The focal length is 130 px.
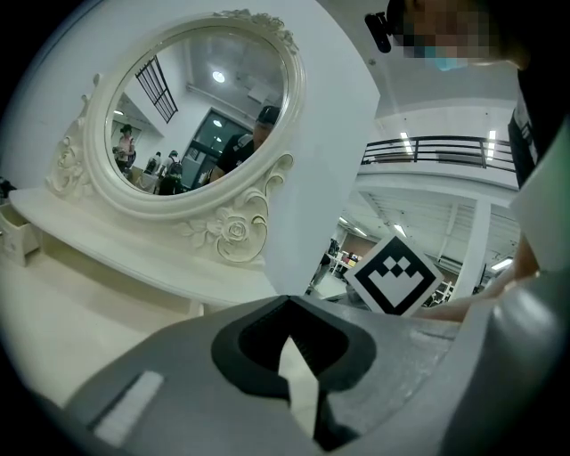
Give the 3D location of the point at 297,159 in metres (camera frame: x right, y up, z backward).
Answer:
(0.033, 0.218, -0.394)

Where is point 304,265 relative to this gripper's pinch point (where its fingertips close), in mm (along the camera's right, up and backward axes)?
(62, -93, -415)

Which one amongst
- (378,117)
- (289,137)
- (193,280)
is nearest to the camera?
(193,280)

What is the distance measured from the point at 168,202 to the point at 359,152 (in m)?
0.717

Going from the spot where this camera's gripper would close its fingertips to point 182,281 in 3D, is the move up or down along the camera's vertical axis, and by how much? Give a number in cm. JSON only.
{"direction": "down", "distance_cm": 3.5}

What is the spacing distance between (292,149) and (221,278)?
401mm

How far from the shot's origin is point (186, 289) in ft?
0.577

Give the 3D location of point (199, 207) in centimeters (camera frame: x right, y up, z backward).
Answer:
(-18.0, 4.4, -25.0)

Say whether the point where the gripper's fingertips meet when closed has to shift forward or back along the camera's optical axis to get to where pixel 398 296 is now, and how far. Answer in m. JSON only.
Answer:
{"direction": "back", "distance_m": 0.029}

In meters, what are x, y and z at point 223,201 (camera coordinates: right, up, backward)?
(-0.136, 0.060, -0.274)

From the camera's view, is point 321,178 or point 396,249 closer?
point 396,249

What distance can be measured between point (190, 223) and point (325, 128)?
52.1cm

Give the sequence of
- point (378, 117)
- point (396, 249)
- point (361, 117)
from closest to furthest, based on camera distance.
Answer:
point (396, 249) < point (361, 117) < point (378, 117)

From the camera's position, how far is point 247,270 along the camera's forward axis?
0.346 m

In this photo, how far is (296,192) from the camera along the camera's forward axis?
0.425 metres

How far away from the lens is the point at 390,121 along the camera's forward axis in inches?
106.46

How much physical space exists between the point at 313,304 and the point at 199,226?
11.20 inches

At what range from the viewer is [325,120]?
40.0cm

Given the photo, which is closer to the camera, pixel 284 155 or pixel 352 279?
pixel 352 279

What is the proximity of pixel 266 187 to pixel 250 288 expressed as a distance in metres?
0.236

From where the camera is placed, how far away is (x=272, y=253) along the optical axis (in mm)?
438

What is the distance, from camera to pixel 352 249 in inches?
193.11

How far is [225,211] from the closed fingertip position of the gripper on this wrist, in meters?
0.248

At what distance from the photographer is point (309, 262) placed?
534 millimetres

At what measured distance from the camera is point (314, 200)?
0.470 m

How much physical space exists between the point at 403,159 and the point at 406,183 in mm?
881
